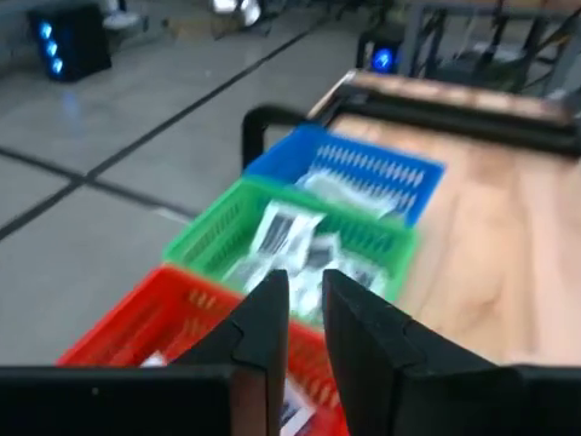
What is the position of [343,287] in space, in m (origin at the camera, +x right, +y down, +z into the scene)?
(0.012, 0.016, 0.093)

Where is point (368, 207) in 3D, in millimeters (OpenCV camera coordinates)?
(72, -9, 368)

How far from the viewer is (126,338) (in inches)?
9.27

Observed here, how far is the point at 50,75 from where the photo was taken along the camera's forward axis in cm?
309.8

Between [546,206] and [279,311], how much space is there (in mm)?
434

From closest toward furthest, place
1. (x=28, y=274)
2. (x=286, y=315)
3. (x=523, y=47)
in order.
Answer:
(x=286, y=315)
(x=28, y=274)
(x=523, y=47)

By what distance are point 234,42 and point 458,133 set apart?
3.88m

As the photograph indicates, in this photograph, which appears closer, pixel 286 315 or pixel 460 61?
pixel 286 315

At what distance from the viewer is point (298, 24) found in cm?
457.0

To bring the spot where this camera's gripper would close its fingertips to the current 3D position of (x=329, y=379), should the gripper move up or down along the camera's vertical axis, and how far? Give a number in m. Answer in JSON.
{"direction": "down", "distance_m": 0.074}

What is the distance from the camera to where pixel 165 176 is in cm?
204.0

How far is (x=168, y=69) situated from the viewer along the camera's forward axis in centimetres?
333.4

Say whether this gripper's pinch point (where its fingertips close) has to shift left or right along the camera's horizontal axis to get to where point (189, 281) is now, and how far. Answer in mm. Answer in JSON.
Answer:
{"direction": "left", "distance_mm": 70}

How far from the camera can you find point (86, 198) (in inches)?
73.39

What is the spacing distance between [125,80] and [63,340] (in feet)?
8.16

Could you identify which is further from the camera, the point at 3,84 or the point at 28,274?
the point at 3,84

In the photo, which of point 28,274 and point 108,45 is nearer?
point 28,274

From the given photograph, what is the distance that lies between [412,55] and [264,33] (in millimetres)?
2988

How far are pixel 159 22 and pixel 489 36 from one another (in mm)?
3355

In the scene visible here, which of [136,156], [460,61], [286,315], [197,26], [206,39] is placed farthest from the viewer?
[197,26]

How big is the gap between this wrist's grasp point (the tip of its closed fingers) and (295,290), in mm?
169

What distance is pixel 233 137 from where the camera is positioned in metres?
2.39

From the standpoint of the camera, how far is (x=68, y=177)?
200.6 centimetres

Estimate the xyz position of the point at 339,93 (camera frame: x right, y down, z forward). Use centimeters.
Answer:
(7.2, -18.5, 59.1)

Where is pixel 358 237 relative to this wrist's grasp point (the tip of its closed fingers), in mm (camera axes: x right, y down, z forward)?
(49, -4, 203)

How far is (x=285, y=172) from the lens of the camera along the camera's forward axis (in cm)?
39.7

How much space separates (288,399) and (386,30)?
2460mm
